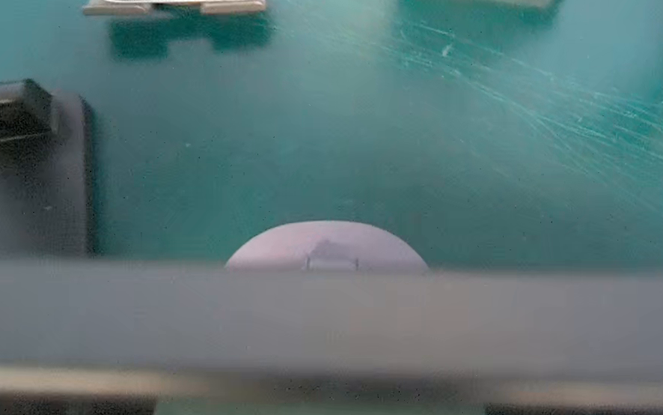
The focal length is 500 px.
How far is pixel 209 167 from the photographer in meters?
0.19

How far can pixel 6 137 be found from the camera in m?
0.18

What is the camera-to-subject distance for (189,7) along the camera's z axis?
8.10 inches

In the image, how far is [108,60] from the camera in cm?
19.8

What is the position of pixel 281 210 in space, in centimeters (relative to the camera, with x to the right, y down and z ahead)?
(-1.9, 0.0, 18.3)

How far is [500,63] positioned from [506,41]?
1.0 centimetres

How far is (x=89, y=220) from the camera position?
6.89 inches

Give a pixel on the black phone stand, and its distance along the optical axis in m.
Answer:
(4, 162), 0.179 m

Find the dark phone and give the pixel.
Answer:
[344, 323]

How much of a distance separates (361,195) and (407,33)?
0.07m

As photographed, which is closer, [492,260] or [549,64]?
[492,260]

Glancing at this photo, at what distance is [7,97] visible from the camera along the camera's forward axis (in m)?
0.16

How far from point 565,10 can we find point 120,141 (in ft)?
0.62

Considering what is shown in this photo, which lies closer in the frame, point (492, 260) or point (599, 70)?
point (492, 260)

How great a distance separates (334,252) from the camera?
0.559 feet

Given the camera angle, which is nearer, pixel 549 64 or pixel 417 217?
pixel 417 217

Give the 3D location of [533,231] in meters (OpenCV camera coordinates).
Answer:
(0.072, 0.008, 0.187)

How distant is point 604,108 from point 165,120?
0.17 m

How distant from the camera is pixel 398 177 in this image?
19.0 cm
